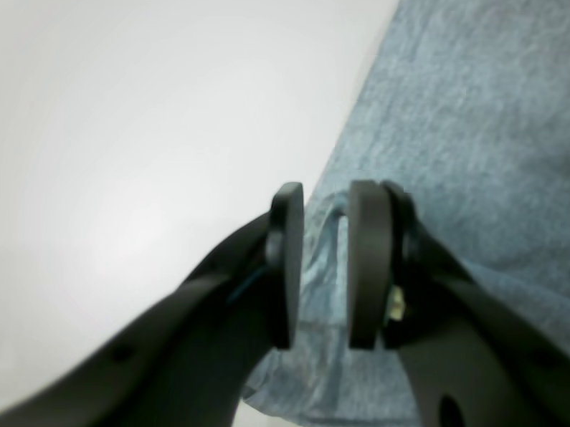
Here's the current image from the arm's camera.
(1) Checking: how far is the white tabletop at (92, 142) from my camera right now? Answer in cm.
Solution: ~23.5 centimeters
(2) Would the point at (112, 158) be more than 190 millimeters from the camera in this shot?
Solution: Yes
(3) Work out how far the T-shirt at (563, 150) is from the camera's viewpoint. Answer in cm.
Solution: ~19.7 centimeters
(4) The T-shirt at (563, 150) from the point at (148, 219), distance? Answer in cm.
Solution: ~23.5 centimeters
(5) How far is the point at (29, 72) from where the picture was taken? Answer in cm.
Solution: ~24.1 centimeters
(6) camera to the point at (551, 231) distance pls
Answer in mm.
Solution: ~198 millimeters
